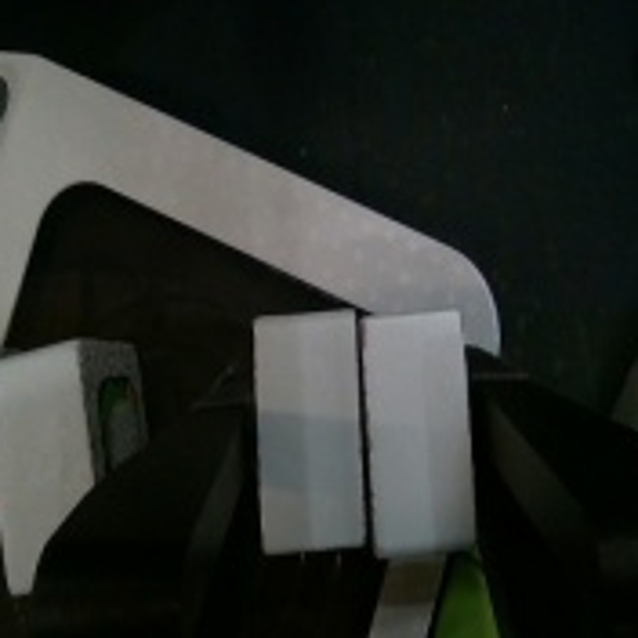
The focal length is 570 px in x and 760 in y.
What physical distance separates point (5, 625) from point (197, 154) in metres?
0.112

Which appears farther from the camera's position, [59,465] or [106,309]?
[106,309]

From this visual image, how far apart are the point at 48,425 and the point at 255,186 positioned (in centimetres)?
7.1

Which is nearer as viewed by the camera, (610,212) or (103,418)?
(103,418)

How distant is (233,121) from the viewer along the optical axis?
18.9 cm

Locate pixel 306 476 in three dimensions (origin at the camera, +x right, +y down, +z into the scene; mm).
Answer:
(-3, 24, 115)

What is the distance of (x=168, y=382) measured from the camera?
164mm

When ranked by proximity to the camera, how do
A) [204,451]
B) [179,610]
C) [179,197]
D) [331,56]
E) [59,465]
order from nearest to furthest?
[179,610], [204,451], [59,465], [179,197], [331,56]

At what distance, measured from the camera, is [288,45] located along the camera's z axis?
191mm

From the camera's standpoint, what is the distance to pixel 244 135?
18.8 centimetres

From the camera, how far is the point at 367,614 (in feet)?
0.498

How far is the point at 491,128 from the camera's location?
186 millimetres

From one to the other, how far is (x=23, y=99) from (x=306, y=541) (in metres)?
0.131

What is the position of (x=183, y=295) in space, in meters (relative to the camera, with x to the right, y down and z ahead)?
(-0.039, -0.005, 0.166)

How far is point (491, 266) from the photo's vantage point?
18.2cm

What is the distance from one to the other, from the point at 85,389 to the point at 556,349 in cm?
13.8

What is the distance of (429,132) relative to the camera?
0.187 m

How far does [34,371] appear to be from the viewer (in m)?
0.124

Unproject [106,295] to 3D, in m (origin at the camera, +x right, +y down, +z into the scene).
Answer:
(-0.062, -0.005, 0.167)

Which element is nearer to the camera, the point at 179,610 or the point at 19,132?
the point at 179,610

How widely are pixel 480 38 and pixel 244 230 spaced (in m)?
0.096

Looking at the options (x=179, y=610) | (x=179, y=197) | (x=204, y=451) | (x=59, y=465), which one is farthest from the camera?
(x=179, y=197)

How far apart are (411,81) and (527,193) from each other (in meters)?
0.047
